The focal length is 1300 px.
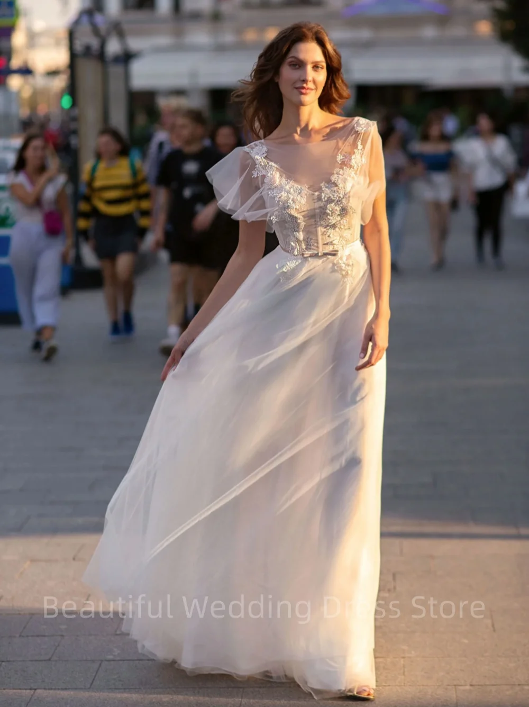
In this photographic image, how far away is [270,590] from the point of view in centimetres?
392

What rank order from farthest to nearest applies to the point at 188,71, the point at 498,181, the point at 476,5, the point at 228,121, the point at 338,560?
1. the point at 476,5
2. the point at 188,71
3. the point at 498,181
4. the point at 228,121
5. the point at 338,560

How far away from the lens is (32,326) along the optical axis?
10891 mm

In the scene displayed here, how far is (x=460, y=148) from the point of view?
1739cm

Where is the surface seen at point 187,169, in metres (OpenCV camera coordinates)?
(-0.57, -1.37, 9.70)

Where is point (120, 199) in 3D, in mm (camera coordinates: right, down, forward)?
(-1231, -1317, 11133)

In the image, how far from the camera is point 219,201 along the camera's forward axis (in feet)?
13.9

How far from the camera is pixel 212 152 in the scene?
9594 millimetres

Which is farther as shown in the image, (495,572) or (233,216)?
(495,572)

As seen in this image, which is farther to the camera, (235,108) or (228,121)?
(235,108)

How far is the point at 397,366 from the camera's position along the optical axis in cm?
966

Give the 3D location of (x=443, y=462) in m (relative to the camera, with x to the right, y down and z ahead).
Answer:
(0.95, 0.58, 6.92)

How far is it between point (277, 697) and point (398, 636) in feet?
2.21

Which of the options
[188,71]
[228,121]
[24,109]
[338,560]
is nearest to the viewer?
[338,560]

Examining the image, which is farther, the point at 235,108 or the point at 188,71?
the point at 188,71

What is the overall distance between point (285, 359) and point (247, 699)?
1.03m

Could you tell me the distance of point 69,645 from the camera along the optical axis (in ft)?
14.4

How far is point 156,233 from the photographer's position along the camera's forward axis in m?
10.7

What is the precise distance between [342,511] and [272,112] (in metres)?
1.30

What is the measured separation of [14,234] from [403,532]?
5968mm

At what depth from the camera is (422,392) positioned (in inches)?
344

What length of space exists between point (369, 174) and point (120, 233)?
288 inches

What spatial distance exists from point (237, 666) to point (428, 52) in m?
38.0
